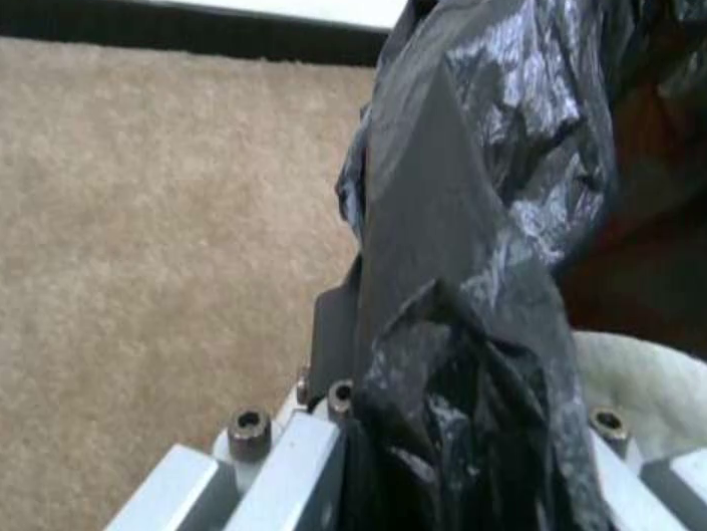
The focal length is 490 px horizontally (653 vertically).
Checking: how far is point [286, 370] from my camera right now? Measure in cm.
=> roughly 44.8 centimeters
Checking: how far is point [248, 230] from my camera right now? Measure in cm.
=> roughly 52.1 centimeters
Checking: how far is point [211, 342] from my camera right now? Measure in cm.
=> roughly 44.1 centimeters
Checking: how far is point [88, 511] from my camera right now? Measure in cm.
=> roughly 34.0 centimeters
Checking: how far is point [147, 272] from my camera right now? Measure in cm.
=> roughly 45.7 centimeters
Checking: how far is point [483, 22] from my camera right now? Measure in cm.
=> roughly 11.3 centimeters
